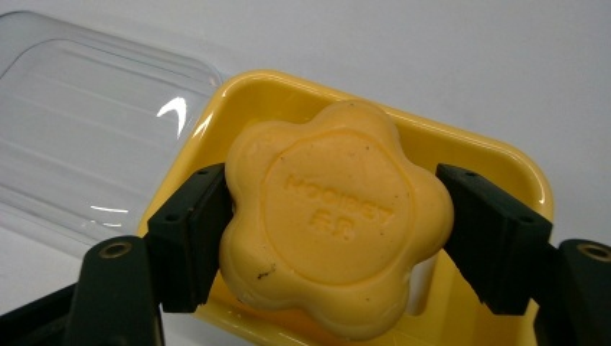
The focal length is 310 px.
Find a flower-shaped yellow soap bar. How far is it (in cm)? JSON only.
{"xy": [342, 218], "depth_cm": 7.0}
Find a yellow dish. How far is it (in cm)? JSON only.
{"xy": [261, 95], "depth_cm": 13.0}
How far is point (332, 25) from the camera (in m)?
0.18
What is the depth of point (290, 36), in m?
0.18
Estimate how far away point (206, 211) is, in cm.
7.4
